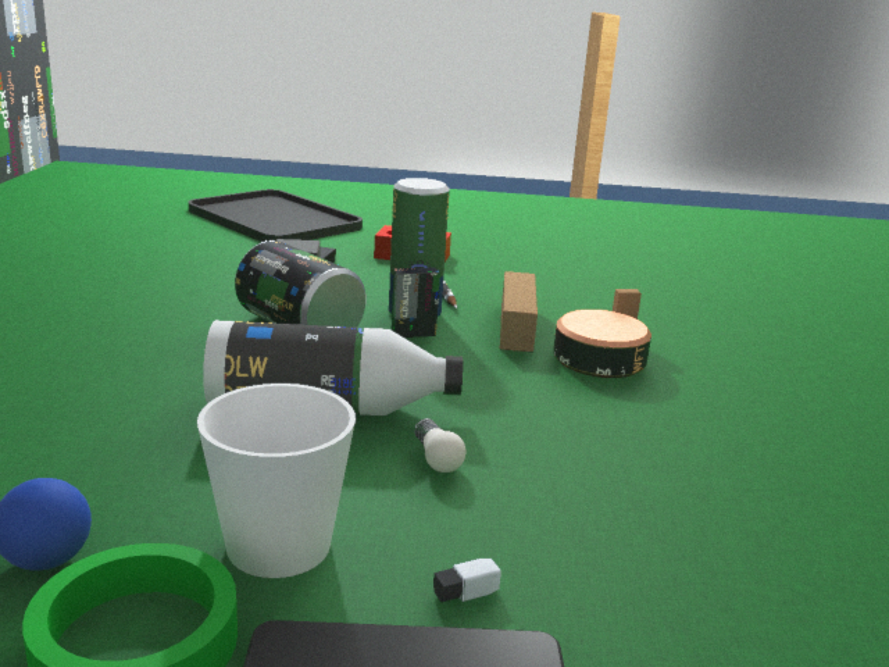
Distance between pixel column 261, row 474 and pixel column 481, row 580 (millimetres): 132 mm
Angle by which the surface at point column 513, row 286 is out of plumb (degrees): 90°
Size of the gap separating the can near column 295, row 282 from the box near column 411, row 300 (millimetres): 27 mm
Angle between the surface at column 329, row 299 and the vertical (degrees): 0°
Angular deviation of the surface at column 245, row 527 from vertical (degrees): 9°
